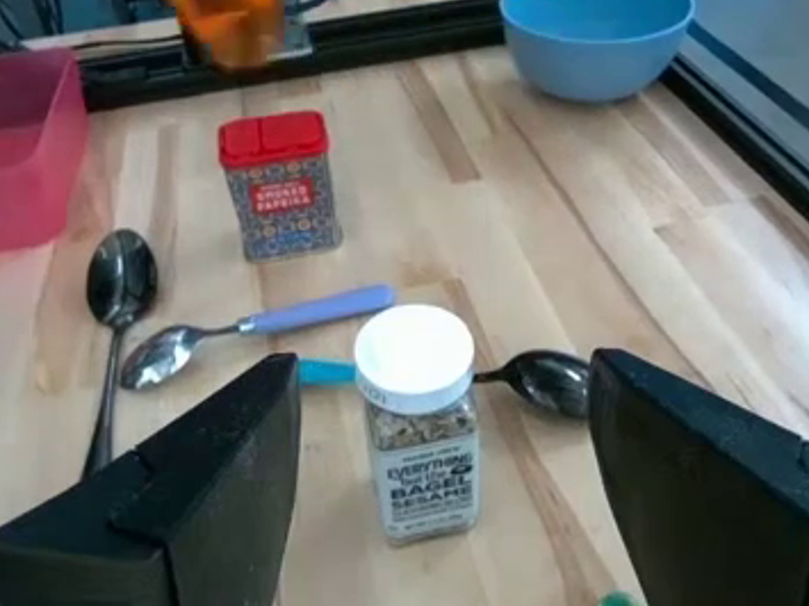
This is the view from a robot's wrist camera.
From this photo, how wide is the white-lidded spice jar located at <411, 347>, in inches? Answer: Measured across, the white-lidded spice jar located at <411, 347> comes to 1.6 in.
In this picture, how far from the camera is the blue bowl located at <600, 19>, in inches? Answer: The estimated depth of the blue bowl located at <600, 19> from the camera is 25.2 in.
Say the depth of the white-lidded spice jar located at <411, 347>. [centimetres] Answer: Measured from the camera, the white-lidded spice jar located at <411, 347> is 27.8 cm away.
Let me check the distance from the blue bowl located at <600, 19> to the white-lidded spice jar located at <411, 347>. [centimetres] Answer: The estimated distance from the white-lidded spice jar located at <411, 347> to the blue bowl located at <600, 19> is 47.0 cm.
